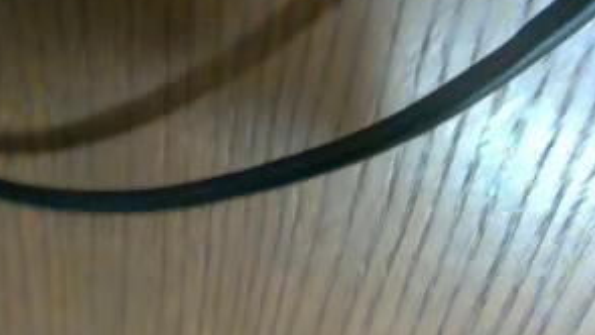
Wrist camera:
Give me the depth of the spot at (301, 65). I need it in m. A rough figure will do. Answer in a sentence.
From where the picture was taken, the spot at (301, 65) is about 0.12 m away.
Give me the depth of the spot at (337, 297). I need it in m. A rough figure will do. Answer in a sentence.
From where the picture was taken, the spot at (337, 297) is about 0.15 m away.
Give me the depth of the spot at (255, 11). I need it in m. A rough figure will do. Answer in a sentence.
From where the picture was taken, the spot at (255, 11) is about 0.11 m away.
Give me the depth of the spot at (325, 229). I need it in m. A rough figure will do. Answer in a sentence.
From where the picture was taken, the spot at (325, 229) is about 0.14 m away.
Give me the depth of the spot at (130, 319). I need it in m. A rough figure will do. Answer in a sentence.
From where the picture was taken, the spot at (130, 319) is about 0.15 m away.
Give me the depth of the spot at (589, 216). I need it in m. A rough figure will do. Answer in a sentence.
From where the picture was taken, the spot at (589, 216) is about 0.14 m away.
